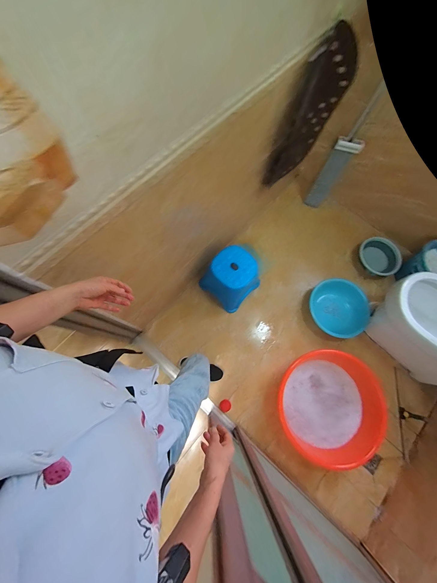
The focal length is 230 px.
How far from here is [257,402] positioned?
129.5 centimetres

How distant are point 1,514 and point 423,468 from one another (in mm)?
1826

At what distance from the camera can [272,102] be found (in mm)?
786

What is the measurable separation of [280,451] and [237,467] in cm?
67.0

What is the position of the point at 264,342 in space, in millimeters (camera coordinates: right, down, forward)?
(278, 305, 1388)

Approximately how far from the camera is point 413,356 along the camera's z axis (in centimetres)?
135.3

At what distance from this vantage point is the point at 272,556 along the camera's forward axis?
57.3cm

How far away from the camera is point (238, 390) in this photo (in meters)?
1.307

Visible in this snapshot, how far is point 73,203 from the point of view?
18.04 inches

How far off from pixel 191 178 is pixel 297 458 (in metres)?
1.472

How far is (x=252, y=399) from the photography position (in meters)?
1.293

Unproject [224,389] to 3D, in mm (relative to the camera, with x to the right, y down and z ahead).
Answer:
(37, 553, 1310)

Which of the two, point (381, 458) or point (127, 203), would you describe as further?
point (381, 458)

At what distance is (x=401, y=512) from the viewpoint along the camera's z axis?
1.166m

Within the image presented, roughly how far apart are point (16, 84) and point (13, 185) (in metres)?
0.132

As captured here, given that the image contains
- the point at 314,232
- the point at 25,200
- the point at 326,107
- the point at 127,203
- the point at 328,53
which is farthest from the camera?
the point at 314,232

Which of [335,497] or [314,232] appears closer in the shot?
[335,497]

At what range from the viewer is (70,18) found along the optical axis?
28.6 centimetres

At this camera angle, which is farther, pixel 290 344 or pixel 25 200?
pixel 290 344

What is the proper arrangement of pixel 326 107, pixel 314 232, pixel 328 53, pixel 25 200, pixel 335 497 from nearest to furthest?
pixel 25 200, pixel 328 53, pixel 326 107, pixel 335 497, pixel 314 232

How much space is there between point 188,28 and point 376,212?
1.623 m

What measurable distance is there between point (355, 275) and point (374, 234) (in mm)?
322

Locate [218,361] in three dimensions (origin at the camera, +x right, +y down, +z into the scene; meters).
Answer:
(0.003, 0.405, 1.331)
